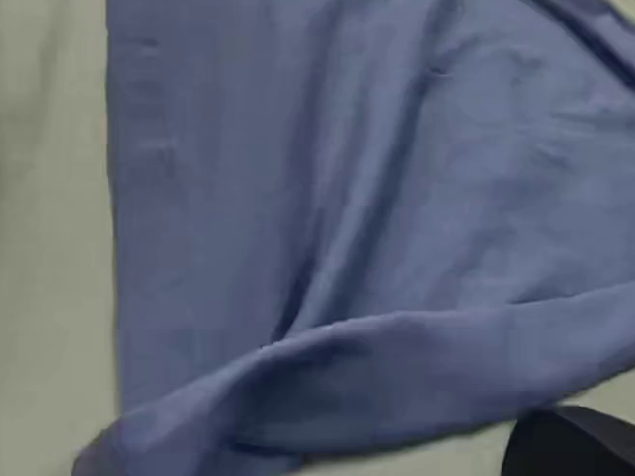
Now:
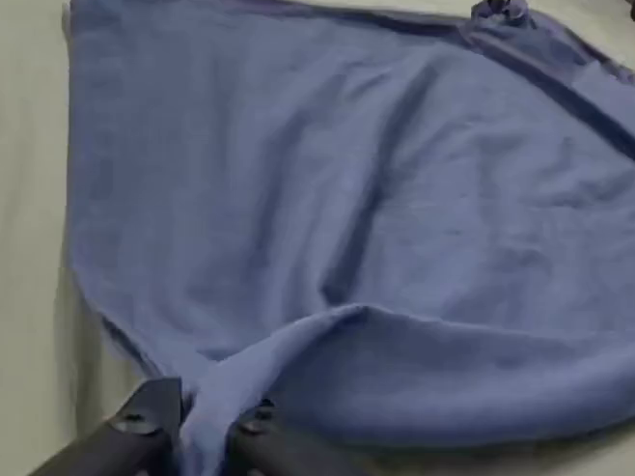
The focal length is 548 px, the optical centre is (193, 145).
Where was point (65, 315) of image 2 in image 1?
[111, 150]
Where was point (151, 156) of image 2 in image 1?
[194, 17]
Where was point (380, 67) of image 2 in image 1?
out of view
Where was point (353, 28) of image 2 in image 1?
out of view
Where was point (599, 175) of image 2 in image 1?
[618, 107]
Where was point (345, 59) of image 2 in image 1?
out of view
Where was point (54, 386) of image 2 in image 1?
[98, 222]
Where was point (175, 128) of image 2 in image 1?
out of view
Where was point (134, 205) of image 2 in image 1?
[179, 57]
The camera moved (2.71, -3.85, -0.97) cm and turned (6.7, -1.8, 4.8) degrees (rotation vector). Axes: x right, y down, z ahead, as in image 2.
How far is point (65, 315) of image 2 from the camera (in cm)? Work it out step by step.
In image 1: (111, 150)
Lens distortion: too large to triangulate
Depth ≈ 20.3 cm
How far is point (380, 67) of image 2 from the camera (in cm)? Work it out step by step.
In image 1: out of view, so can't triangulate
Depth ≈ 41.1 cm
